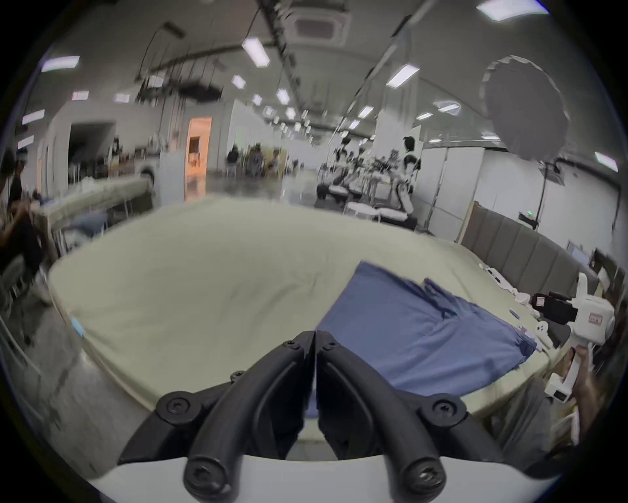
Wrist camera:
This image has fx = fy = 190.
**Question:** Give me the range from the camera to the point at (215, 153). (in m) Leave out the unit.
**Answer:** 5.81

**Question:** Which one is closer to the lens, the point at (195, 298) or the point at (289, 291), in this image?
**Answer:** point at (195, 298)

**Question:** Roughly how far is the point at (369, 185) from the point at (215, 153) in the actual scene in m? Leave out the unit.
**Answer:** 5.76

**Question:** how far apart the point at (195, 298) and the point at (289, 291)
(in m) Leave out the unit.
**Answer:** 0.20

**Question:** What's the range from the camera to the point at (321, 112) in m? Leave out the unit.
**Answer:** 6.30

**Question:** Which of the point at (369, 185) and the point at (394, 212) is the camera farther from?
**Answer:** point at (369, 185)

